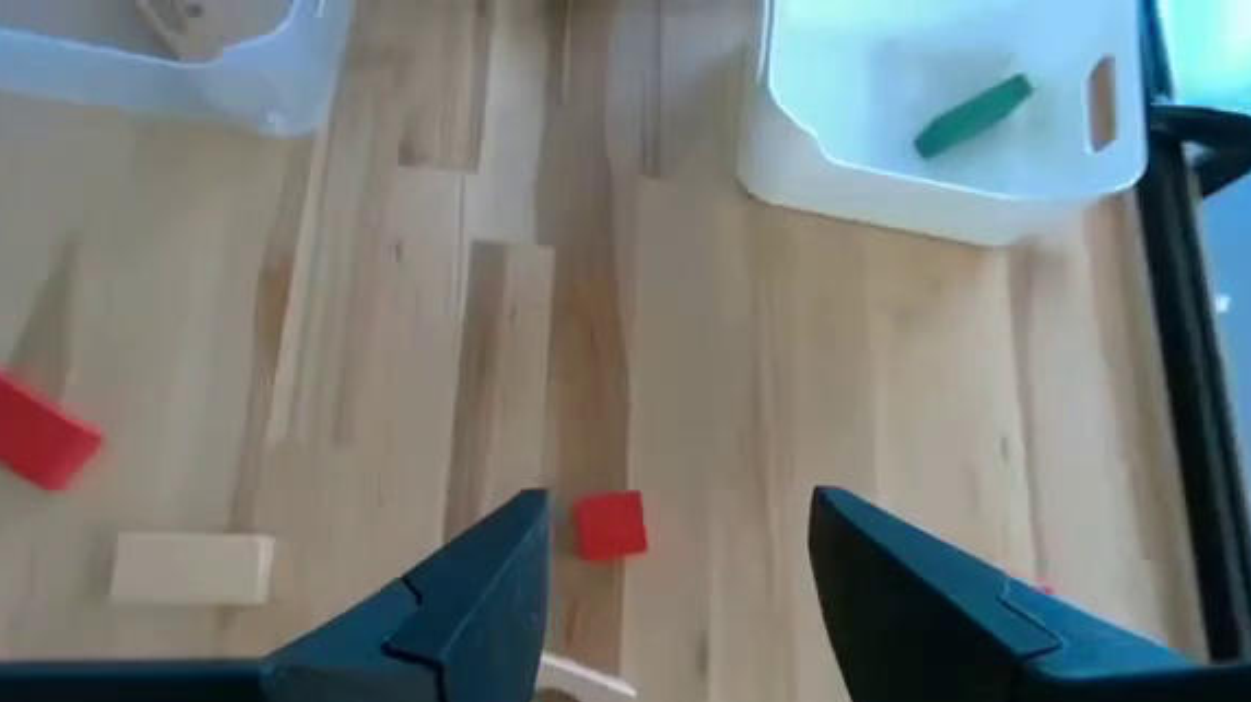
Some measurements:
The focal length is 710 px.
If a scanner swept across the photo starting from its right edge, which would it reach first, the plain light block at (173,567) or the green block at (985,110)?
the green block
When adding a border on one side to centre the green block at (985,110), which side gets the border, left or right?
right
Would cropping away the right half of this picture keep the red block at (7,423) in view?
yes
